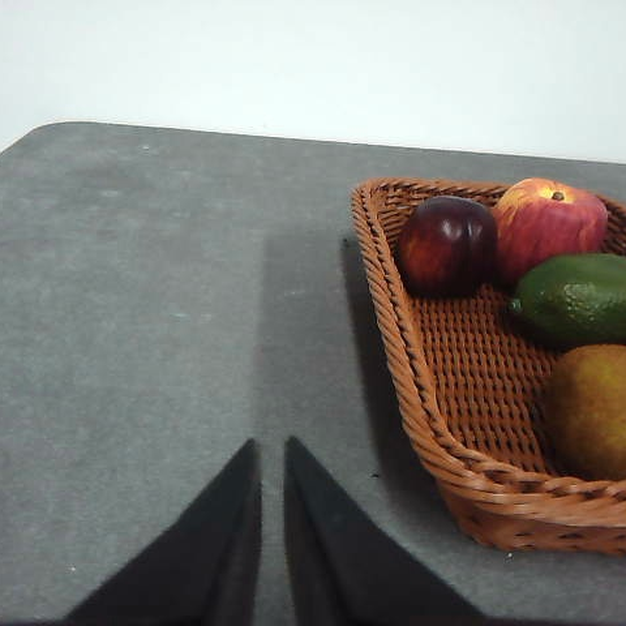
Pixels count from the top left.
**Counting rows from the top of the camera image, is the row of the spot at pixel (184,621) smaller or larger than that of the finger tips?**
The row number is larger for the spot at pixel (184,621).

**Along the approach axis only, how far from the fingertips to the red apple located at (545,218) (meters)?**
Roughly 0.254 meters.

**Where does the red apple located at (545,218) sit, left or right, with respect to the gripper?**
Pretty sure it's right.

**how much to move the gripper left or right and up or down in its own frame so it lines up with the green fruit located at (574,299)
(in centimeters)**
It's 16.3 centimeters right and 3.5 centimeters down in the gripper's frame.

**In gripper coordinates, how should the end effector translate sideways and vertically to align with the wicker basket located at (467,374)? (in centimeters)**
It's 10.5 centimeters right and 7.4 centimeters down.

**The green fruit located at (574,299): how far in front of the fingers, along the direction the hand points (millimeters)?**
The green fruit located at (574,299): 202 millimeters.

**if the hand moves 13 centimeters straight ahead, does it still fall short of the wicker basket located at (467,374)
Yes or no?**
Yes

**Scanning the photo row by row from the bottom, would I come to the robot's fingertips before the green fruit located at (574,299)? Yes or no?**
Yes.

